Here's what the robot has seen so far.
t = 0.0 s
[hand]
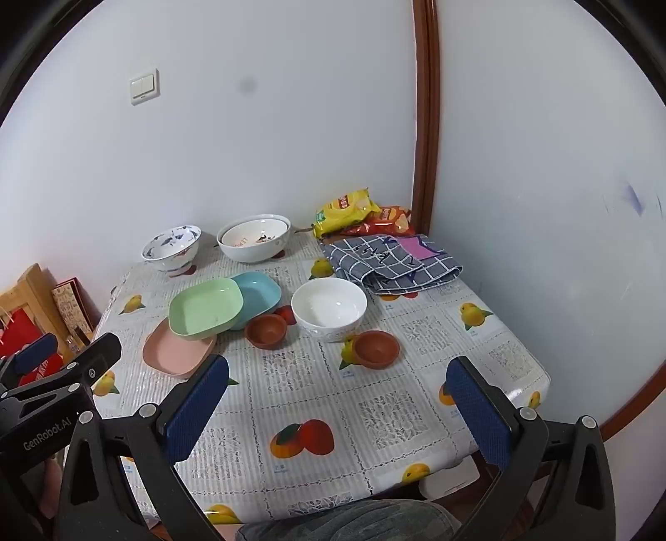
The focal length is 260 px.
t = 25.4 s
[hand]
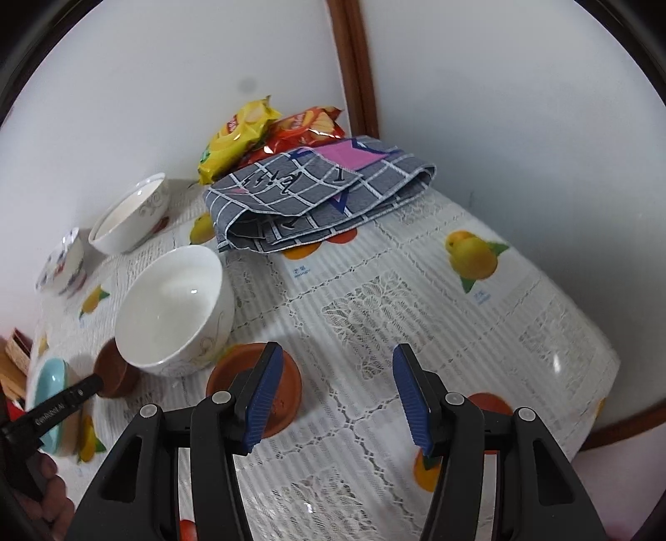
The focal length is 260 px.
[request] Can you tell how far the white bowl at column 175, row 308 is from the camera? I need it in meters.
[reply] 0.229 m
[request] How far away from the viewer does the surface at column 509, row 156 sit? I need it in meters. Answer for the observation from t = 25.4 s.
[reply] 0.275 m
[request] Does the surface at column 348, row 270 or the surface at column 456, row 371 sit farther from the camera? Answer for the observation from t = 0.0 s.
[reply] the surface at column 348, row 270
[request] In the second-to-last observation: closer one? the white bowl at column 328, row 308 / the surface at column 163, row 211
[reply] the white bowl at column 328, row 308
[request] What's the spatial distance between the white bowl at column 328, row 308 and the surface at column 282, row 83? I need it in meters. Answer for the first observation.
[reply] 0.584 m
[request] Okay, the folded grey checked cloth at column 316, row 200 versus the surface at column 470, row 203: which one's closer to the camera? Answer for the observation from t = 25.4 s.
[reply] the folded grey checked cloth at column 316, row 200
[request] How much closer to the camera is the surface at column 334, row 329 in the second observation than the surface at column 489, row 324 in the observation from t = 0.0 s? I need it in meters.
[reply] 0.229 m
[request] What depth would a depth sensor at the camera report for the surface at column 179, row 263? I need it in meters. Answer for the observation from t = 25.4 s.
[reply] 0.214 m
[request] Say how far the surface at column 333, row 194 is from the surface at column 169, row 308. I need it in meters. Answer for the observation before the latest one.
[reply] 0.551 m
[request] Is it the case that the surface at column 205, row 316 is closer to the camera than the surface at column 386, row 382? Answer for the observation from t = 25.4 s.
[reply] nope
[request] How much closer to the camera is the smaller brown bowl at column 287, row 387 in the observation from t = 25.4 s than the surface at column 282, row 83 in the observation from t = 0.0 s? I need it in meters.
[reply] 0.354 m
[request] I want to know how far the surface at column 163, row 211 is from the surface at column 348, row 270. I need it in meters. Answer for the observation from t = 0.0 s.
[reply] 0.568 m
